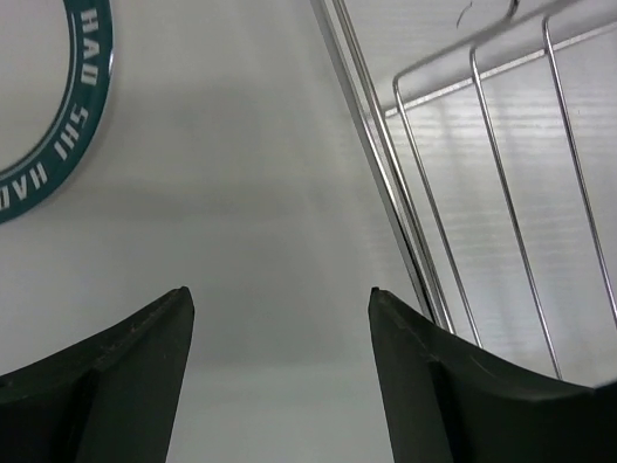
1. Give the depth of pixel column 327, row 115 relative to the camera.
about 20.9 centimetres
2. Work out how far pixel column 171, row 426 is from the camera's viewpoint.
about 12.6 centimetres
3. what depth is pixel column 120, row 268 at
about 22.5 centimetres
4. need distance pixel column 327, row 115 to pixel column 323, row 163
about 2.2 centimetres
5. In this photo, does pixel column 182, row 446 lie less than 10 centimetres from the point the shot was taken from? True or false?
false
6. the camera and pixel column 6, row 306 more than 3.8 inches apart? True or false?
true
